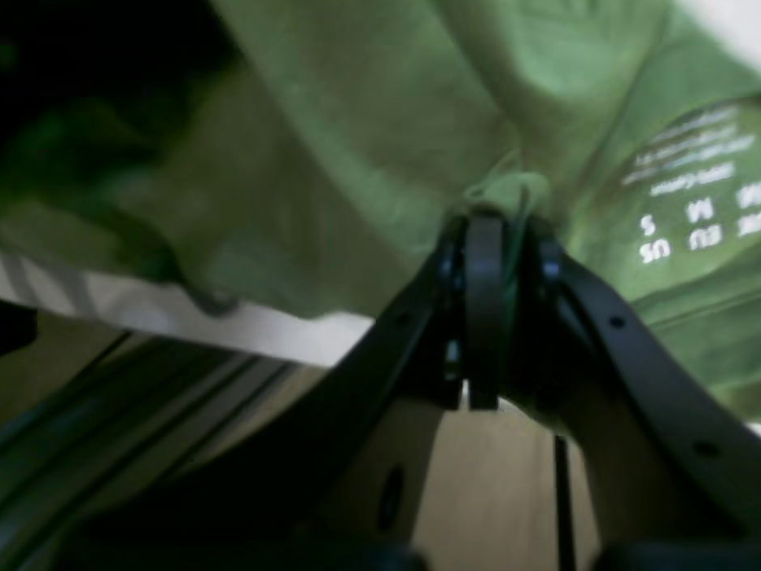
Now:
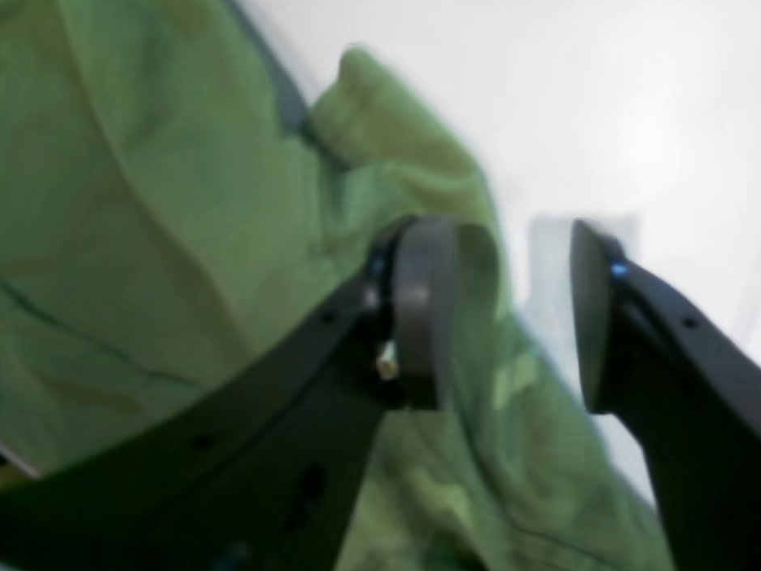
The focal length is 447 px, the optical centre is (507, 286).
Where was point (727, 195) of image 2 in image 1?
out of view
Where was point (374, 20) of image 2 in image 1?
out of view
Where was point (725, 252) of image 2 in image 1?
out of view
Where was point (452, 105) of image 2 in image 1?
out of view
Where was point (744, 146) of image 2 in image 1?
out of view
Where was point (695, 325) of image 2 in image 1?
on the gripper
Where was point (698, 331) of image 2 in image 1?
on the gripper
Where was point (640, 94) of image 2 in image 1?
out of view
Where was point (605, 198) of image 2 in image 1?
out of view
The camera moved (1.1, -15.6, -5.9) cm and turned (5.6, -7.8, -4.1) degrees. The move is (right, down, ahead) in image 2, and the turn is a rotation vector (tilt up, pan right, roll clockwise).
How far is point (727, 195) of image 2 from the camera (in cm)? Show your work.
Same point in image 1: out of view, so can't triangulate
Estimated depth ≈ 14.1 cm
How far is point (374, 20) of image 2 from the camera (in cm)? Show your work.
Same point in image 1: out of view, so can't triangulate
Estimated depth ≈ 15.1 cm
